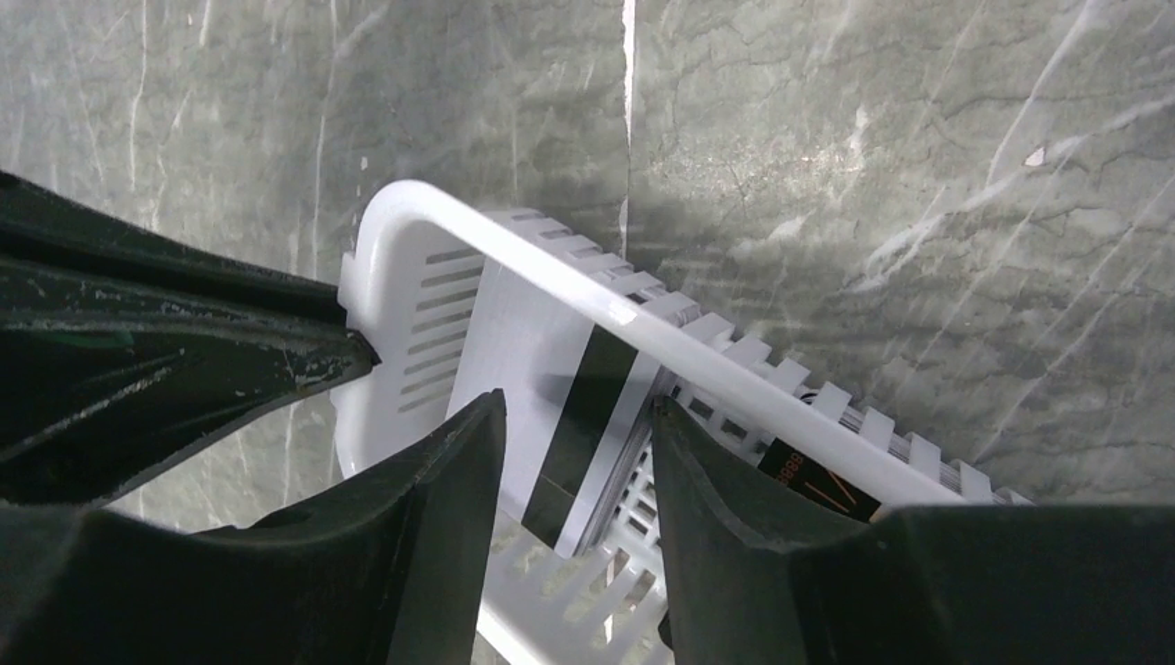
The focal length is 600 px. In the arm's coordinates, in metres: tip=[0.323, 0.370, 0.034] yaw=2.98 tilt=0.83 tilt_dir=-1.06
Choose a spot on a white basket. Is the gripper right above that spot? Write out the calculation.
White basket: pixel (409, 277)
Where the gripper would land: (587, 399)
Gap right in the image ≈ -0.039 m
Gap up in the image ≈ 0.031 m
Image right, in the arm's axes = (cos(yaw), sin(yaw)) = (cos(2.98), sin(2.98)) = (-0.987, 0.161)
Image up, in the arm's axes = (-sin(yaw), cos(yaw)) = (-0.161, -0.987)
Move = gap right · image right + gap up · image up = -0.039 · (-0.987, 0.161) + 0.031 · (-0.161, -0.987) = (0.034, -0.037) m
Target = tip + move = (0.323, 0.370) + (0.034, -0.037) = (0.357, 0.333) m
Length of the move = √(0.034² + (-0.037)²) = 0.050 m
Lined up (within 0.02 m)? 0.050 ≥ 0.02, so no
